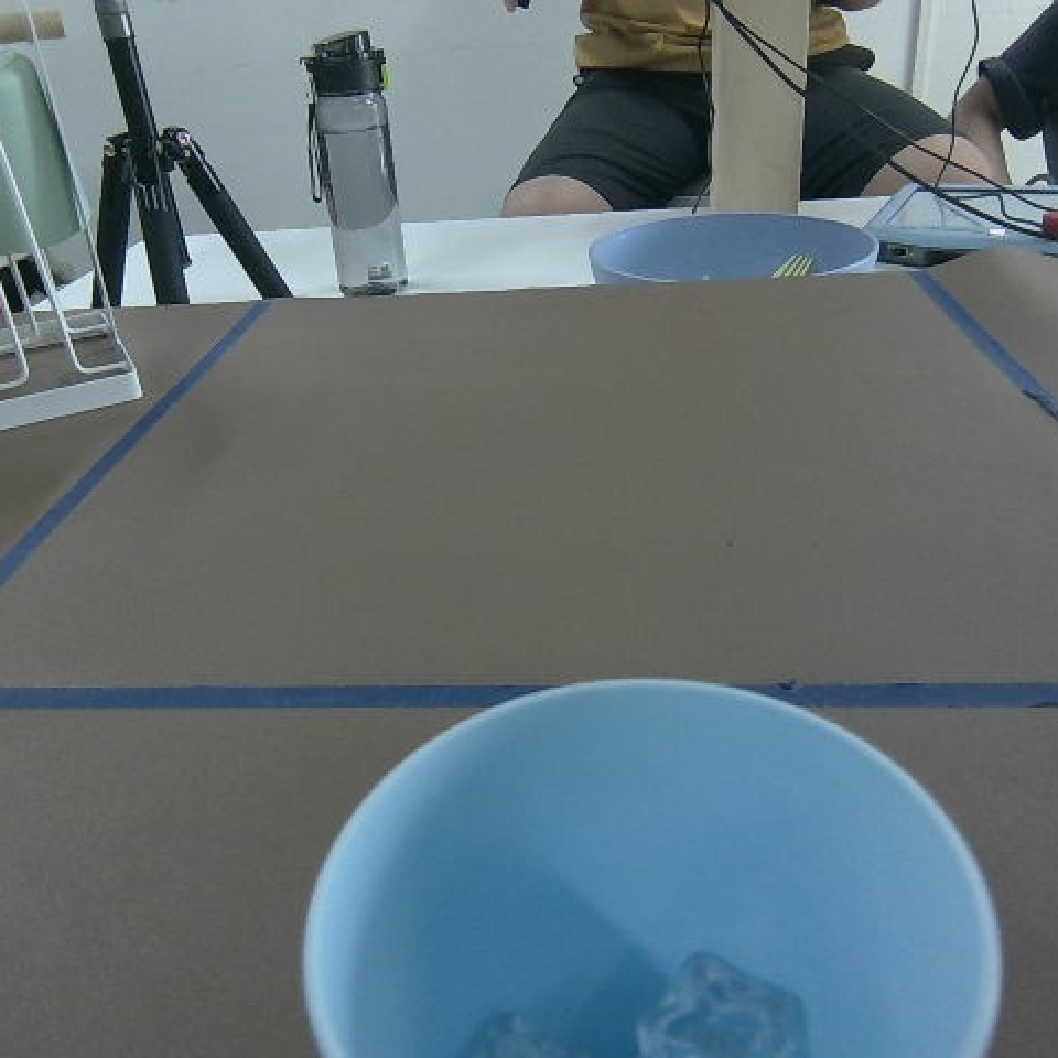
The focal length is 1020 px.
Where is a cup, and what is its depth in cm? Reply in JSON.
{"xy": [587, 836], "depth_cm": 15.4}
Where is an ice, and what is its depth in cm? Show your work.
Pixel: (719, 1012)
Edges: (657, 1005), (801, 1005)
Apparent span = 801 - 657 = 144 px
Physical span ≈ 2.2 cm
Distance from the camera = focal length * physical span / apparent span = 1020 * 2.2 / 144 = 15.6 cm
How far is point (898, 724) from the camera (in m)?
0.268
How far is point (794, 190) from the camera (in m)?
1.144
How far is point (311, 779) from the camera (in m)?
0.266
